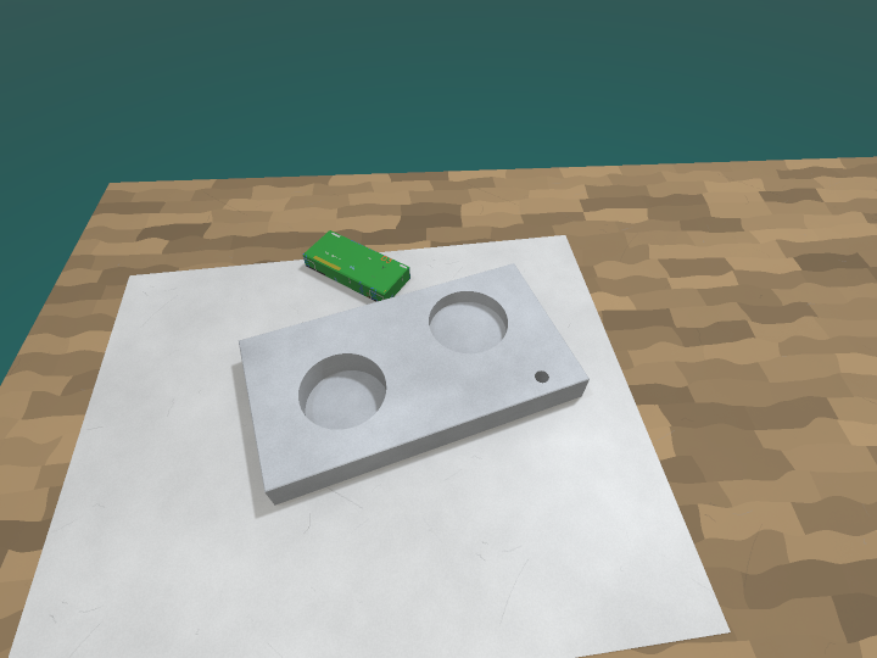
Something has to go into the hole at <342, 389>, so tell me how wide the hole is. Approx. 0.044 m.
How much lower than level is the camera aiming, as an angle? Approx. 53 degrees.
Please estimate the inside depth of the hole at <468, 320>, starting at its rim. Approx. 0.010 m.
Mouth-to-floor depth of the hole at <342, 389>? Approx. 0.017 m.
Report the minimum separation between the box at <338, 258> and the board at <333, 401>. Approx. 0.009 m.
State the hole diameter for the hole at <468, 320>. Approx. 0.044 m.
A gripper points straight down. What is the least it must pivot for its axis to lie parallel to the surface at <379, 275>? Approx. 90 degrees.
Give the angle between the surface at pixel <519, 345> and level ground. Approx. 0 degrees.
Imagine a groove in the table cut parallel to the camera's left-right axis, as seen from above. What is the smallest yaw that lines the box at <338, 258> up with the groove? Approx. 32 degrees.
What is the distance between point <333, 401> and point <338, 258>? Approx. 0.097 m.
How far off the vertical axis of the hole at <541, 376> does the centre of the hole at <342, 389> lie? Approx. 0.102 m.
